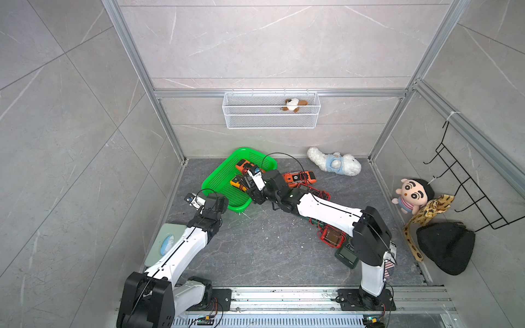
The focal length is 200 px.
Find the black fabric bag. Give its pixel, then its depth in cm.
(437, 239), 69.3 cm
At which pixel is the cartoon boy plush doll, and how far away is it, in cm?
(413, 193), 82.8 cm
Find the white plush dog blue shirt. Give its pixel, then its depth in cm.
(336, 163), 103.2 cm
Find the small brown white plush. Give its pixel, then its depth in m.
(291, 104), 0.883 m
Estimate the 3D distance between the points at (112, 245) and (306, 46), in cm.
105.5
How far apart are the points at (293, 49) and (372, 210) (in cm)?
68.4
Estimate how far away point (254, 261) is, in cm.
84.4
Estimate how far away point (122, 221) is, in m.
0.775
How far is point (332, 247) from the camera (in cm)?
86.4
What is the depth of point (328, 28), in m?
0.749
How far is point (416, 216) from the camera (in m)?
0.841
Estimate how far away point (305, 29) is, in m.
0.750
